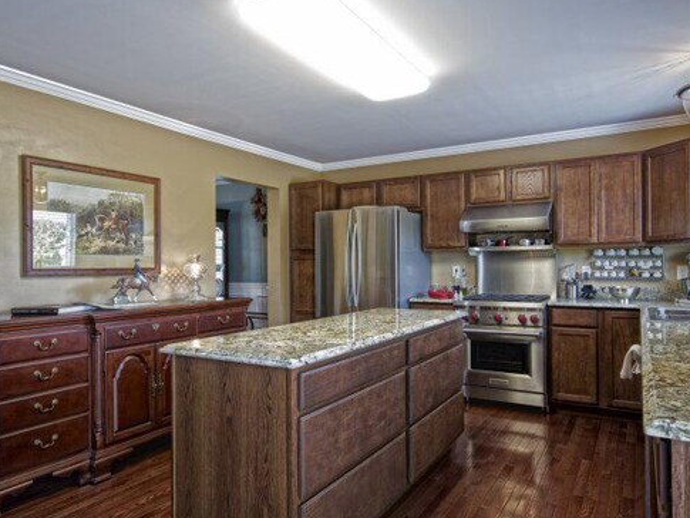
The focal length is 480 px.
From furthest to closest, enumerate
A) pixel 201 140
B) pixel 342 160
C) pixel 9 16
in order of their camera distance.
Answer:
pixel 342 160 → pixel 201 140 → pixel 9 16

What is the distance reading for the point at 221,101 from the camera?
11.8 feet

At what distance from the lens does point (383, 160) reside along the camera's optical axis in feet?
18.0

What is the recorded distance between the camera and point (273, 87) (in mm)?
3287

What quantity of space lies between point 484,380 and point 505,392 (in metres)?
0.20

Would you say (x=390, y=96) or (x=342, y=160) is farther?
(x=342, y=160)

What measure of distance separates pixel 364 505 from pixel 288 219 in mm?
3699

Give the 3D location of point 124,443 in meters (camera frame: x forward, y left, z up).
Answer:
(3.04, 1.37, -1.15)

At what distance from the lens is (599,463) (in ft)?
9.76

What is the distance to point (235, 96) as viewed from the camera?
346cm

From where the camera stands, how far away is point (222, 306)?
147 inches

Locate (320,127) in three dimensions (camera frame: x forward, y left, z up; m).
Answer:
(4.28, 0.21, 1.16)

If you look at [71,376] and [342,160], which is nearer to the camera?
[71,376]

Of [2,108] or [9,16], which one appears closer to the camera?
[9,16]

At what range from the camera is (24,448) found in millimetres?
2609

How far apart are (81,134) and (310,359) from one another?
2.70 meters

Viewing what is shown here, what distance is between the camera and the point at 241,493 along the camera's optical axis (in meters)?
1.77

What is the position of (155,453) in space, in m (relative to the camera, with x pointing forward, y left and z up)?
(3.35, 1.30, -1.34)

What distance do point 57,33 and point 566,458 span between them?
3.83 meters

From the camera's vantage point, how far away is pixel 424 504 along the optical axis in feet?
8.25

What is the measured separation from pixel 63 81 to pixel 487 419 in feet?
12.9

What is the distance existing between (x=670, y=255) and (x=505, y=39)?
8.80 feet

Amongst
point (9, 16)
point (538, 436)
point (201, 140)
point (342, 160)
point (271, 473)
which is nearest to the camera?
point (271, 473)
